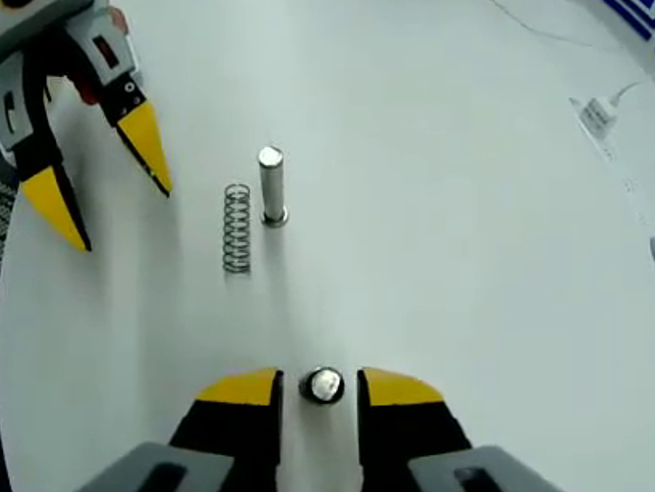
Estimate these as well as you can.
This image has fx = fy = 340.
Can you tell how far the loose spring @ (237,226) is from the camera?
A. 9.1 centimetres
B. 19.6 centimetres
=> B
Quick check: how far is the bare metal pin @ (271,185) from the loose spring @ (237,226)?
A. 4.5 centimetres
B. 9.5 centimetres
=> A
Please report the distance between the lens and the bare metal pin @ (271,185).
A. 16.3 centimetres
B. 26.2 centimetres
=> A
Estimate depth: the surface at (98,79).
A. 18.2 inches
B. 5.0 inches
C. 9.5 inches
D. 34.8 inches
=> B
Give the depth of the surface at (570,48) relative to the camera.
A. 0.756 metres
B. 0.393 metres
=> B
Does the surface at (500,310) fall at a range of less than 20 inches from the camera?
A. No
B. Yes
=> B
